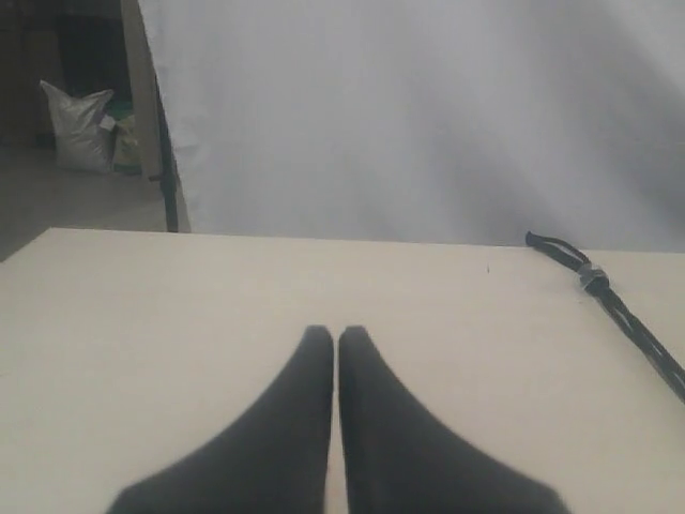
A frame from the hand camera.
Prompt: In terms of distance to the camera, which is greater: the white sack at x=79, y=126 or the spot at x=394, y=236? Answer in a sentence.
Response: The more distant is the white sack at x=79, y=126.

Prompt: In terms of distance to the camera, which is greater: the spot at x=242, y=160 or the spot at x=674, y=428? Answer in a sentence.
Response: The more distant is the spot at x=242, y=160.

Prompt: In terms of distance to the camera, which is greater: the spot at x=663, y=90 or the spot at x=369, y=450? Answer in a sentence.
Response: The more distant is the spot at x=663, y=90.

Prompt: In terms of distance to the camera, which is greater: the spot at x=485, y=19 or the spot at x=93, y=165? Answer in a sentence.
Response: The more distant is the spot at x=93, y=165.

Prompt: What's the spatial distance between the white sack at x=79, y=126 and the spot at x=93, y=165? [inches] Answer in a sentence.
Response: It comes to 9 inches.

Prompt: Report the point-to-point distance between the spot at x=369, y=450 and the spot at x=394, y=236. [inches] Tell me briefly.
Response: Roughly 37 inches.

